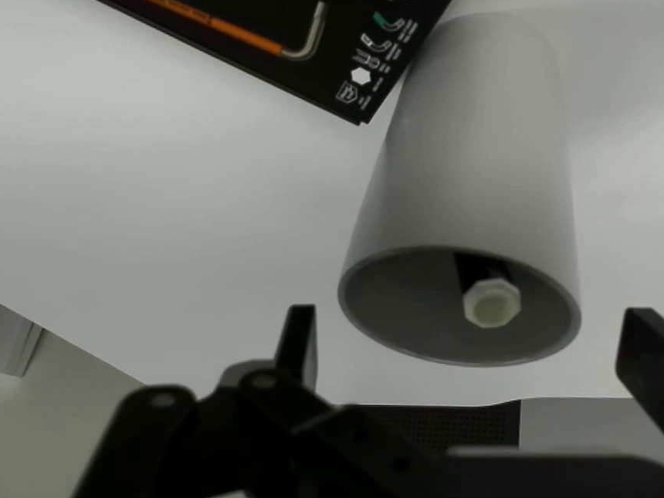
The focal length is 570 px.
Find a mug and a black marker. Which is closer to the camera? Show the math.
Mug: pixel (486, 150), depth ≈ 18.7 cm
Black marker: pixel (491, 298), depth ≈ 16.1 cm
Depths: 16.1 < 18.7
Answer: black marker
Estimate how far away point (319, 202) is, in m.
0.368
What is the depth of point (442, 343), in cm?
23.1
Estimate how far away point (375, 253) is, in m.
0.177
